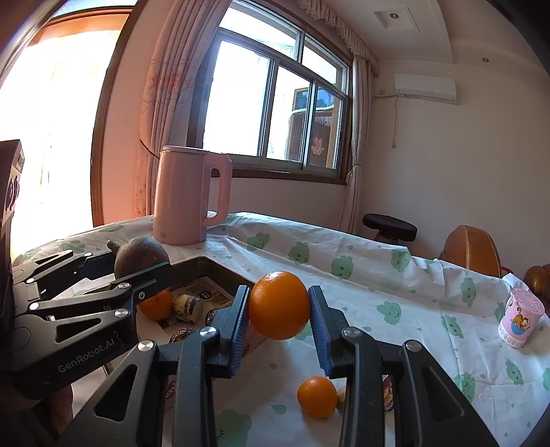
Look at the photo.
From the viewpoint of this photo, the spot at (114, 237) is 37.3 cm away.
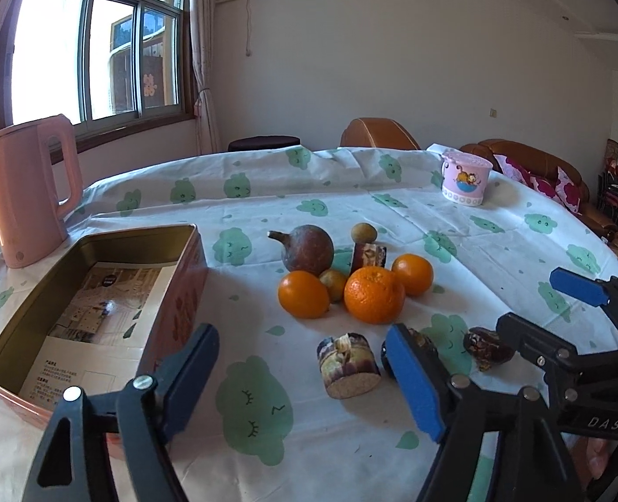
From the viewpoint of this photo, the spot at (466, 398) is 6.1 cm away.
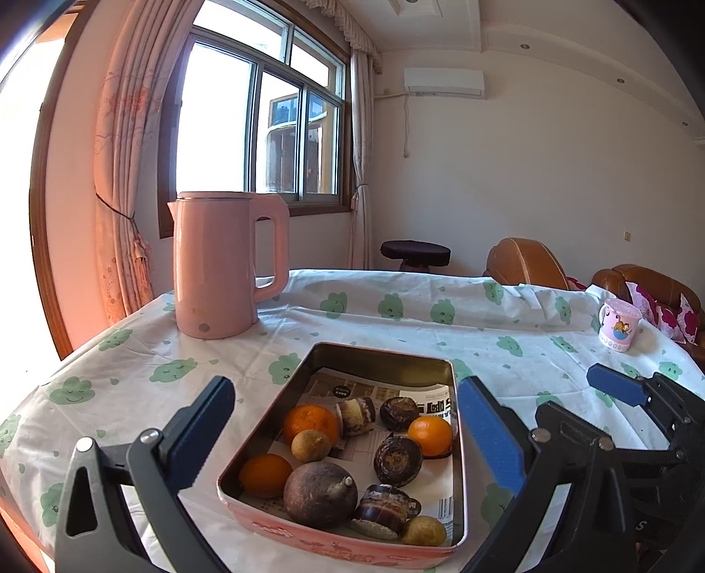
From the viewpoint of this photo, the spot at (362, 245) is 240.0 cm away.
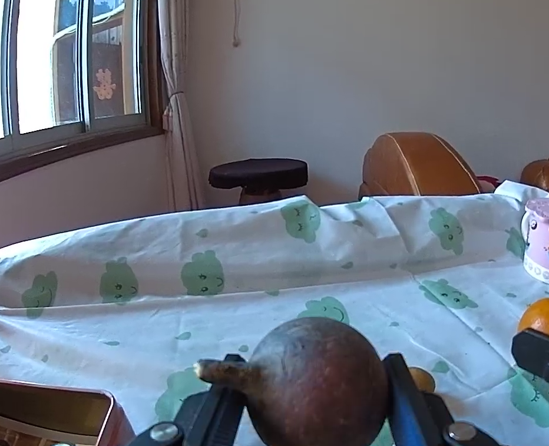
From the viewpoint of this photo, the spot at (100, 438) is 12.9 cm away.
